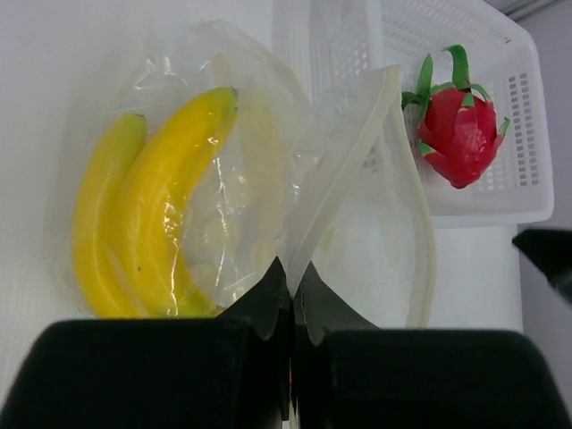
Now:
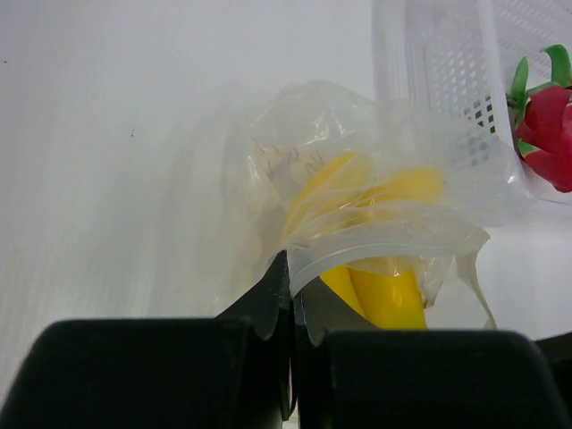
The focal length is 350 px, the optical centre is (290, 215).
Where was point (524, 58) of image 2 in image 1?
[429, 55]
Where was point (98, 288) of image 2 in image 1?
out of view
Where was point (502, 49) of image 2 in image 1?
[408, 46]
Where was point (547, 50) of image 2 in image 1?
[449, 49]
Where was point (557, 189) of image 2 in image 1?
[452, 185]
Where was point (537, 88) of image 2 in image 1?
[438, 88]
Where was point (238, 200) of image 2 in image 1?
hidden
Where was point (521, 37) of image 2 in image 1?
[425, 36]
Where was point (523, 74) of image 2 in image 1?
[427, 71]
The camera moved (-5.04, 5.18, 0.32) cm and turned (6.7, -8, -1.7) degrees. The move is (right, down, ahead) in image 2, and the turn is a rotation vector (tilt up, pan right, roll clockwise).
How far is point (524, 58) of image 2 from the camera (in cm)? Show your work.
In image 1: (429, 55)
Lens distortion: small
With the camera's turn undone = (429, 55) rotated by (-6.7, 8, 1.7) degrees = (486, 98)
Disparity in y = 98 − 58 = 40 px
Pixels from centre = 98 − 215 = -117 px
Depth = (focal length × move down − pixels from centre × move ahead) / disparity = (350 × 5.18 − (-117) × 0.32) / 40 = (1813 − (-37.44)) / 40 = 1850.44 / 40 = 46.3 cm
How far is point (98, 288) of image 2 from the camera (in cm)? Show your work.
In image 1: out of view, so can't triangulate
Depth ≈ 22.4 cm
